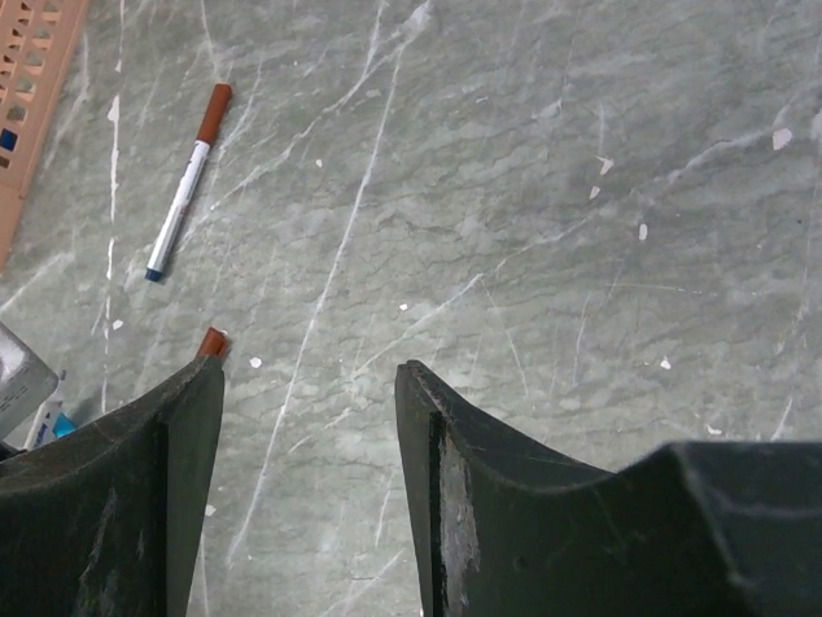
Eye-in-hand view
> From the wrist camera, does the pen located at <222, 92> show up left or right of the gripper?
Left.
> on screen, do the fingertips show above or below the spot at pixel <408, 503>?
Above.
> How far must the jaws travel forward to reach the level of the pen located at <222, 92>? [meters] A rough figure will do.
Approximately 0.27 m.
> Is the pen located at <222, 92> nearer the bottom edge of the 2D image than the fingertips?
No.
